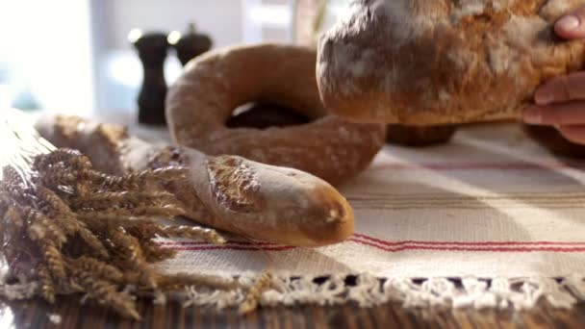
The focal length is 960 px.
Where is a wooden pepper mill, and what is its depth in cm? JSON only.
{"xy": [152, 78], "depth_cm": 151.0}
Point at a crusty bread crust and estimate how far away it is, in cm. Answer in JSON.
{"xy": [217, 185], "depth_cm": 96.1}
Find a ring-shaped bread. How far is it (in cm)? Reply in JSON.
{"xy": [267, 87], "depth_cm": 123.9}
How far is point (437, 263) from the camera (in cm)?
91.8
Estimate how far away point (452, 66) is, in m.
0.936
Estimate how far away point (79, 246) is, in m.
0.893
